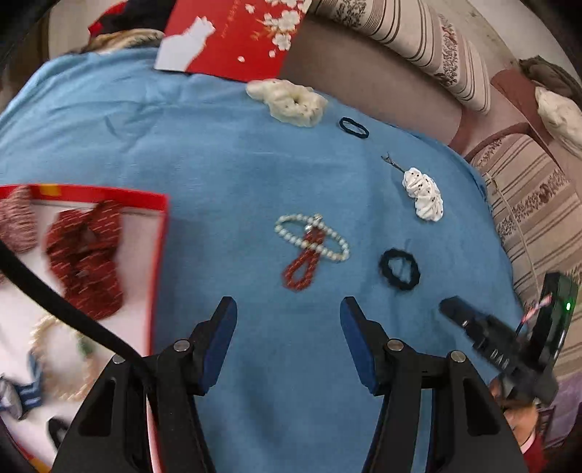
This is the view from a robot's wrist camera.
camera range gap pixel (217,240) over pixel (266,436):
0.060 m
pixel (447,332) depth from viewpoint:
0.221 m
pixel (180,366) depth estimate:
0.063 m
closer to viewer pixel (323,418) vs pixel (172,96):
pixel (323,418)
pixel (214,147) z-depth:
0.218 m
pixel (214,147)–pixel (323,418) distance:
0.278 m
